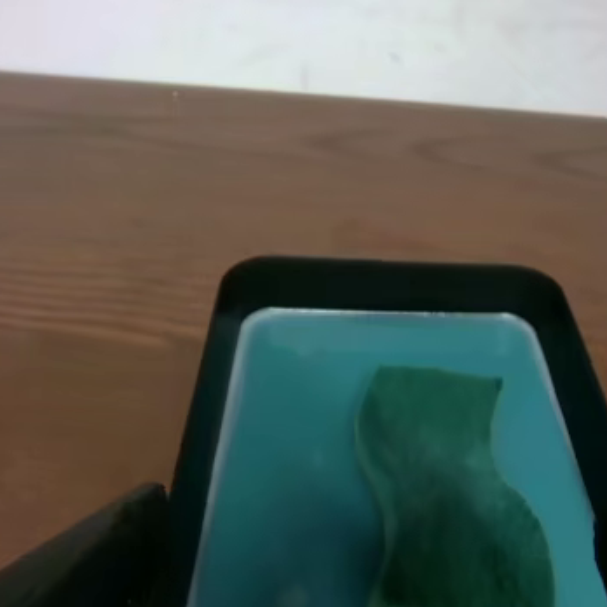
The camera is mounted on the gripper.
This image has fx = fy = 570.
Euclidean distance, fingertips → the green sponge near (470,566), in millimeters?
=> 131
